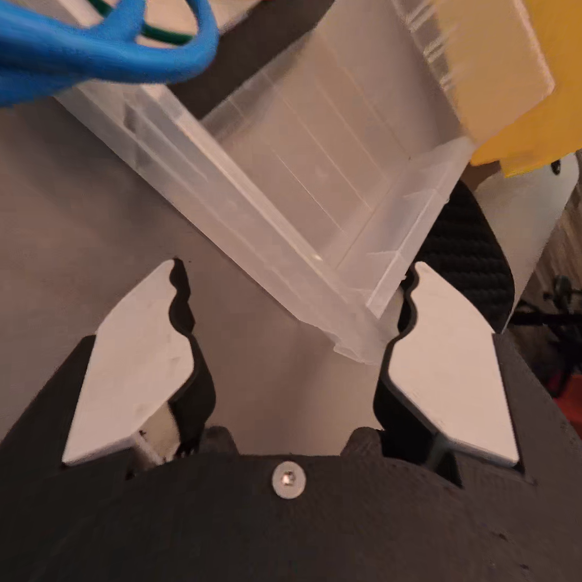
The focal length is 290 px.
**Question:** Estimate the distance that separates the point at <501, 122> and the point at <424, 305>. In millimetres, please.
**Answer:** Around 198 millimetres.

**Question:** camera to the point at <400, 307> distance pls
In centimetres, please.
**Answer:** 25.3 centimetres, roughly.

